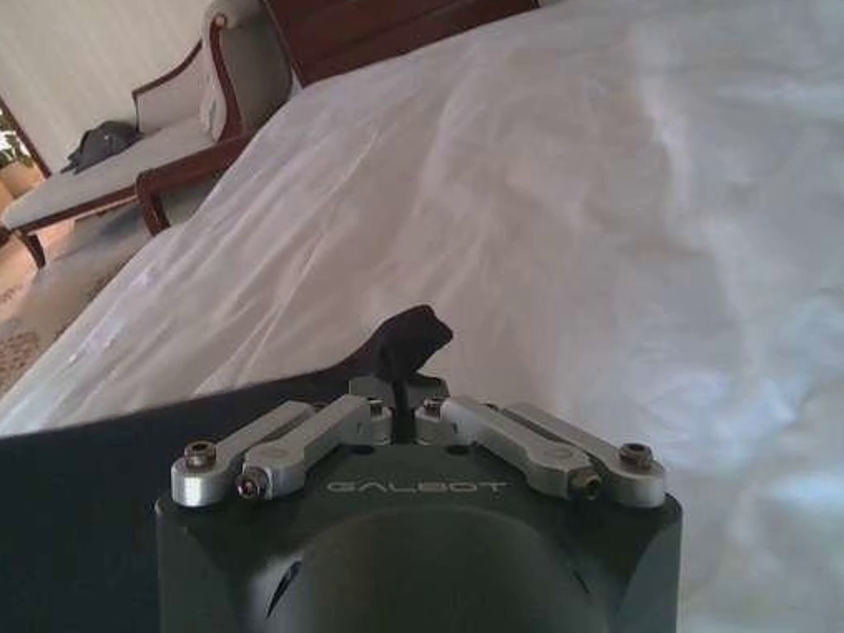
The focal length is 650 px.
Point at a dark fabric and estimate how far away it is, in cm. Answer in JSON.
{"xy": [110, 138], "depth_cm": 373.2}
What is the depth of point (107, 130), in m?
3.798
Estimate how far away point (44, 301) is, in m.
3.183
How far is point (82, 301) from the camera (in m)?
2.954
